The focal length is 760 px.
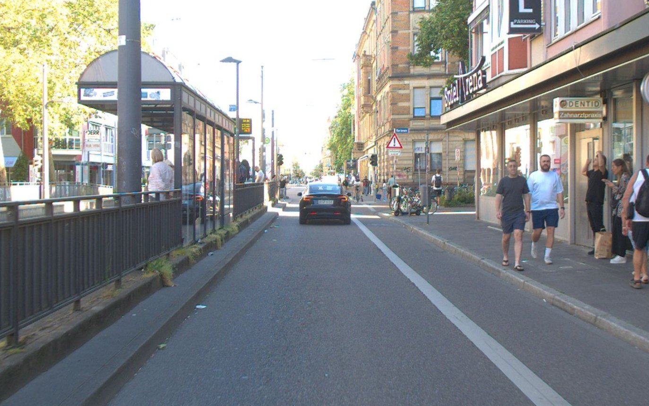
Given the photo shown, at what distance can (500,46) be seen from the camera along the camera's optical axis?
21033 mm

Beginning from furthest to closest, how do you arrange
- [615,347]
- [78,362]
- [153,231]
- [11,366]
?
[153,231] → [615,347] → [78,362] → [11,366]

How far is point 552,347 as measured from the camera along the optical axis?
7.19 meters

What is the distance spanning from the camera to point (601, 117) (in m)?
14.5

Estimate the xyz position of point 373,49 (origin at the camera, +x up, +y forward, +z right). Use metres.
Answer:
(13.53, 70.30, 4.52)

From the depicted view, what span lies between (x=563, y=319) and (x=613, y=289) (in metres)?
1.87

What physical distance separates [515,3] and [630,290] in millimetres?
7801

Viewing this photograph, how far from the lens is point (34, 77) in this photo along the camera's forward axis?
129ft

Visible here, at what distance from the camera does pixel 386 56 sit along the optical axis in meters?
58.3

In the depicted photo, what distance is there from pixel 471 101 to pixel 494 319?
1589 cm

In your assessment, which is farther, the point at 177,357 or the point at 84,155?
the point at 84,155

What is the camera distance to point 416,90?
180 feet

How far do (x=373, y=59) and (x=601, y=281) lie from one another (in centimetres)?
5902

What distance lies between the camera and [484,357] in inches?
270

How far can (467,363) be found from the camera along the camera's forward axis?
6.61 m

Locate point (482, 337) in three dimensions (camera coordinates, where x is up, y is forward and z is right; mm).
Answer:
(-1282, 7722, 1592)

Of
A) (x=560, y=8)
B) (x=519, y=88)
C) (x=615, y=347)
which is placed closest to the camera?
(x=615, y=347)

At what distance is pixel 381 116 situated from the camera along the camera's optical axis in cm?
6344

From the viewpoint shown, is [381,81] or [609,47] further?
[381,81]

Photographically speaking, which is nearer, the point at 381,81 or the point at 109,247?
the point at 109,247

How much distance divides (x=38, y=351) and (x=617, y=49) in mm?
9277

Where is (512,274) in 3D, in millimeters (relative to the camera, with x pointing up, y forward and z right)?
(-1095, 12319, 3037)

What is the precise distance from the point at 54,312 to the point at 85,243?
101 cm
